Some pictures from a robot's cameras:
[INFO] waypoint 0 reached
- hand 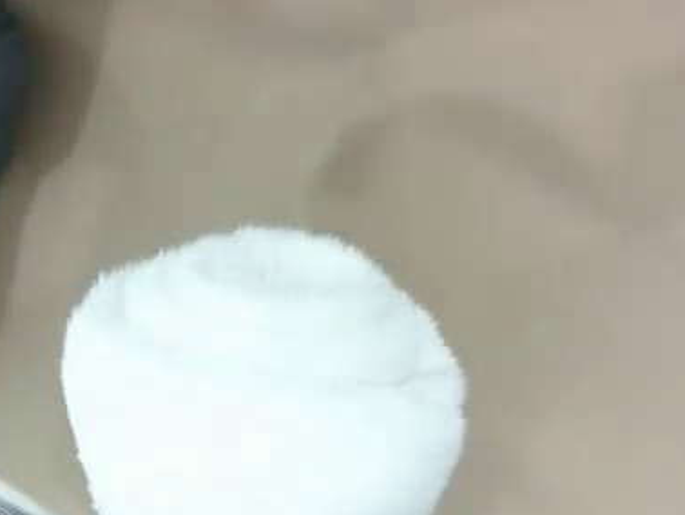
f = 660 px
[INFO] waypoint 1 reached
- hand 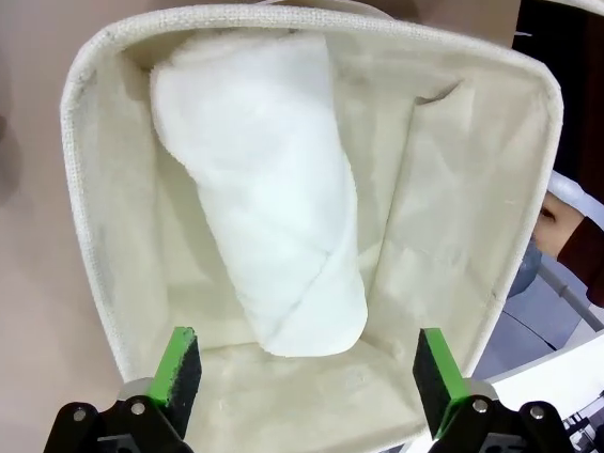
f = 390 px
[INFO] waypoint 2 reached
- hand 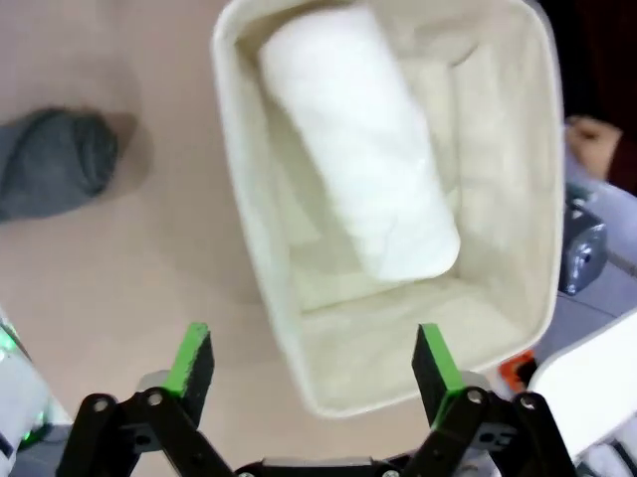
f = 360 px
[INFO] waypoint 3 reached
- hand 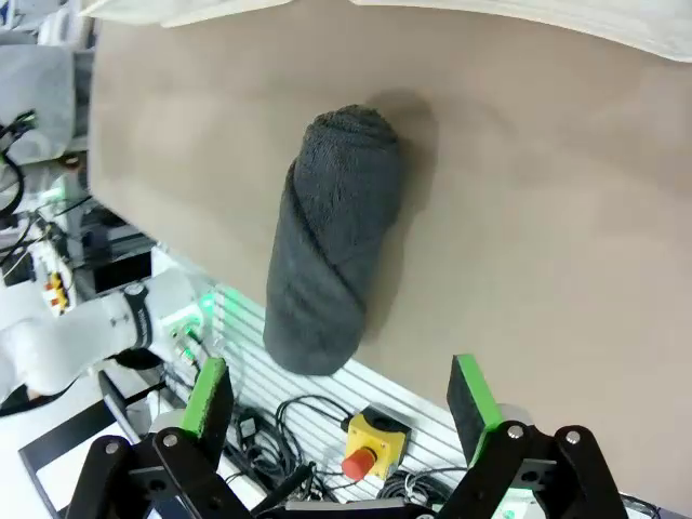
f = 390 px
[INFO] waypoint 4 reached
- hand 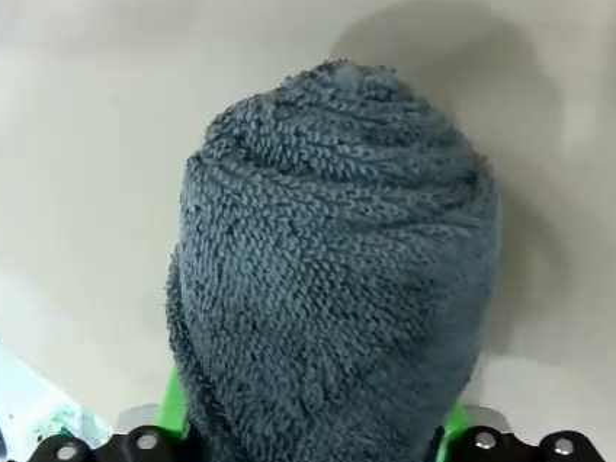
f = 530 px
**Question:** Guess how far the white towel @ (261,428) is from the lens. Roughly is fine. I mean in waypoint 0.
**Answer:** roughly 9 cm

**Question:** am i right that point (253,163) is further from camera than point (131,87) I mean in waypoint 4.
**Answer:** no

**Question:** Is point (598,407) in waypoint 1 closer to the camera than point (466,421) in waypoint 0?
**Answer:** no

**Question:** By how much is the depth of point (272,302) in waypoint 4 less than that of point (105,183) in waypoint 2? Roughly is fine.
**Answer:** 14 cm

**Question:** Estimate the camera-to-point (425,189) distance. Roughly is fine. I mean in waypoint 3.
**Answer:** roughly 28 cm

